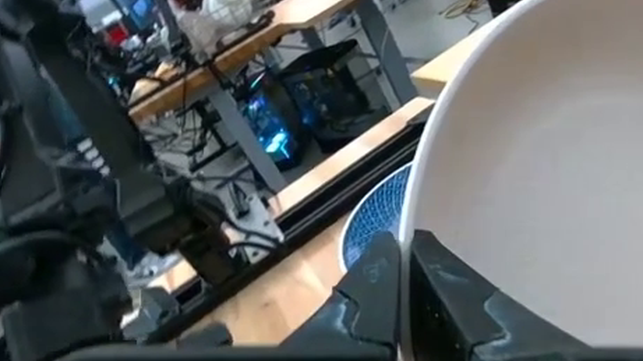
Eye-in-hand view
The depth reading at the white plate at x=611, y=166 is 13.6 centimeters.
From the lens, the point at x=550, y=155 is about 13.5 centimeters away.
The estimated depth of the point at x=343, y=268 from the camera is 44.6 centimeters.
